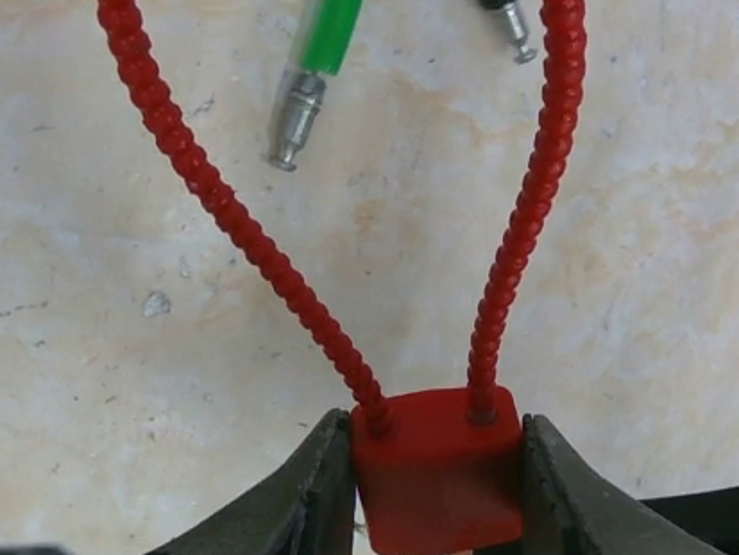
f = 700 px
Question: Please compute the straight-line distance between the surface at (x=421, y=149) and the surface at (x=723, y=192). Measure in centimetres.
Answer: roughly 22.2 cm

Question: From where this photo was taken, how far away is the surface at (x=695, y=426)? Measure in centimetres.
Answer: roughly 43.5 cm

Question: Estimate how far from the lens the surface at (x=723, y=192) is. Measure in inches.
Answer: roughly 15.7 in

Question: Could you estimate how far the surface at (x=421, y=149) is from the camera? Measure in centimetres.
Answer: roughly 28.0 cm

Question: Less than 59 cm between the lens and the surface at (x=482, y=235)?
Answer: yes

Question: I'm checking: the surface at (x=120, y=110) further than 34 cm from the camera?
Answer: no

